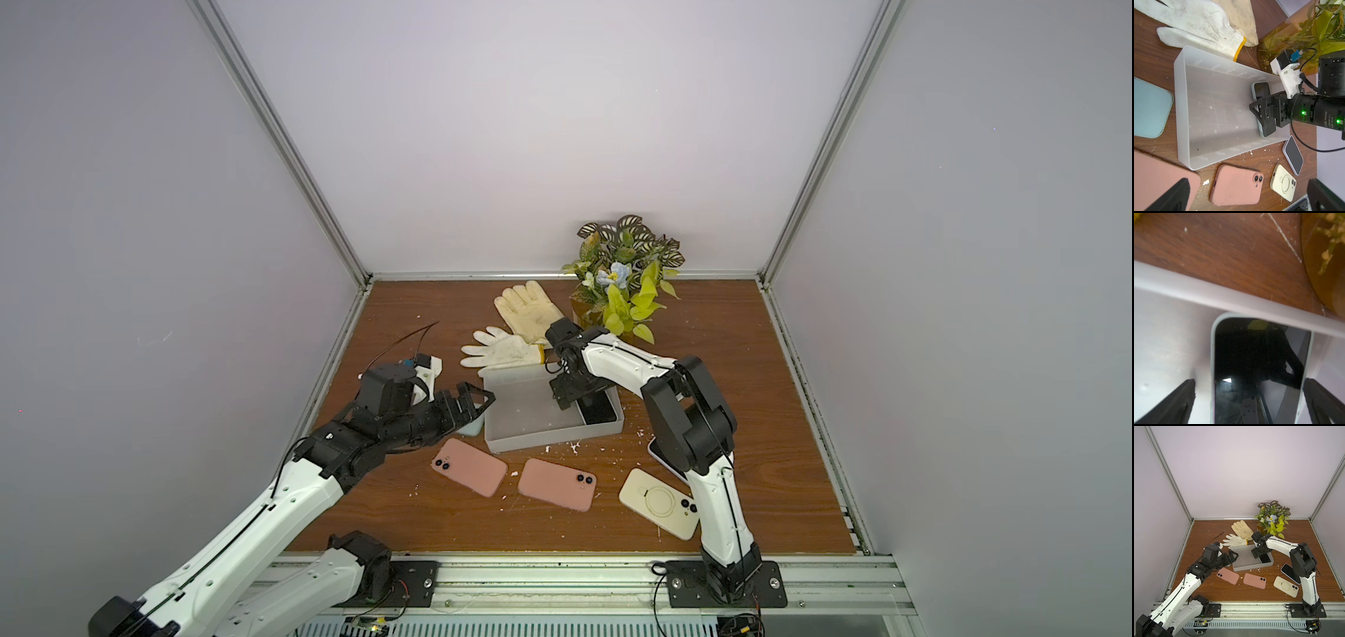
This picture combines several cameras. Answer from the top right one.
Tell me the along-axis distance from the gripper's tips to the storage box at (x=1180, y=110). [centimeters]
Around 11 cm forward.
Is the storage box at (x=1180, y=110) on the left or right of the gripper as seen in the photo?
Easy: left.
